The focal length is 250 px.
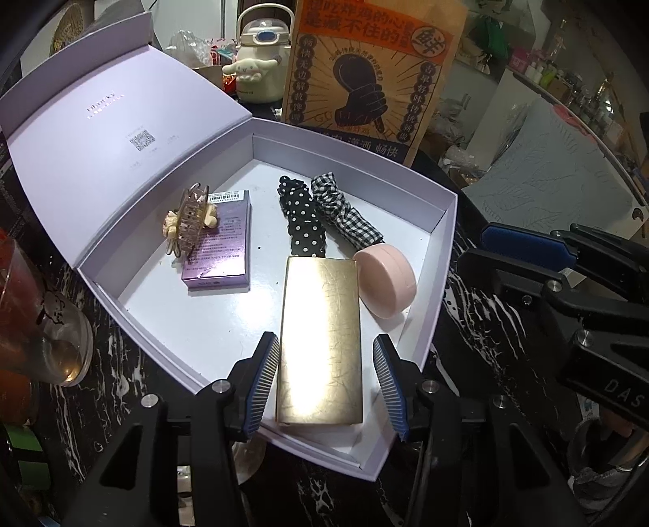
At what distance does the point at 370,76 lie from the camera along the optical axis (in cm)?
17.6

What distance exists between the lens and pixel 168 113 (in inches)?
6.48

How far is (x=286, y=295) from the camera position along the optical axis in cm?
14.2

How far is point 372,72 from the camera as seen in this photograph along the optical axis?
17.3 cm

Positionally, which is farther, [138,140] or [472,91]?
[472,91]

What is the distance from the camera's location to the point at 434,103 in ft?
0.623

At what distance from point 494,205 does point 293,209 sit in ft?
2.273

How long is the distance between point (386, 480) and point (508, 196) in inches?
30.24

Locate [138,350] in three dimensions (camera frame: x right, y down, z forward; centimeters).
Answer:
(-14.1, 5.8, 14.5)

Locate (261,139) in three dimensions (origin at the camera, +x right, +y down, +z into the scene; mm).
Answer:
(-67, -146, 236)

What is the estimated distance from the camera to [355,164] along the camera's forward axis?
21.9 centimetres

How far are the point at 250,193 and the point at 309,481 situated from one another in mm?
250

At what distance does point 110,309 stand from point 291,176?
21.3 centimetres

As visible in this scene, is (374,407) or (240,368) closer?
(240,368)

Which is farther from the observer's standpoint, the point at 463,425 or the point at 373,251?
the point at 373,251

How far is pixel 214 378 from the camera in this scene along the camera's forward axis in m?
0.145

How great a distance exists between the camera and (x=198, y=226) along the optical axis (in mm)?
171

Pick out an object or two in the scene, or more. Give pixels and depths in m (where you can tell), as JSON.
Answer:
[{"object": "lavender gift box", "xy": [444, 239]}, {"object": "gold box", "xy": [319, 345], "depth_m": 0.128}]
